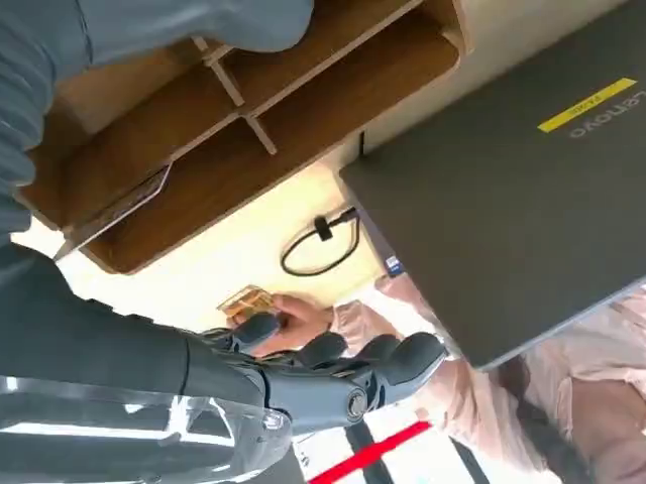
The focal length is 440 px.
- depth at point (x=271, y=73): 19 cm
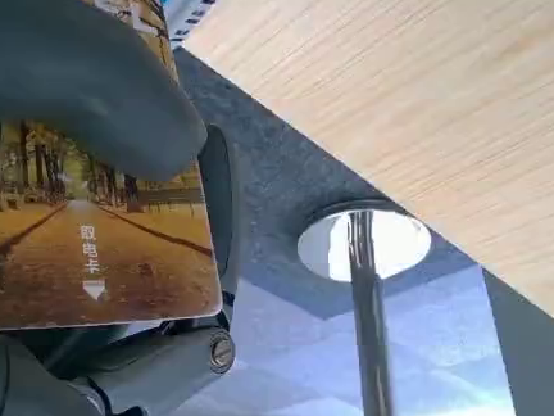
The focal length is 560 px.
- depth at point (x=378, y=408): 122 cm
